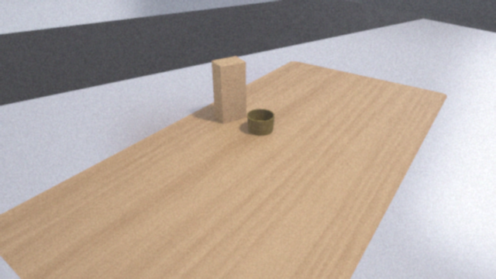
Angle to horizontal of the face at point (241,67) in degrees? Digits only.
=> 90
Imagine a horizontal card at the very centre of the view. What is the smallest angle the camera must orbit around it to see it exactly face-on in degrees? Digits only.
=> 58
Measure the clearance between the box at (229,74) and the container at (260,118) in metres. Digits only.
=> 0.02
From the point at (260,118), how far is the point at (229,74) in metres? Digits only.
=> 0.07
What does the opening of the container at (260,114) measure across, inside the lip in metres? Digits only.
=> 0.03
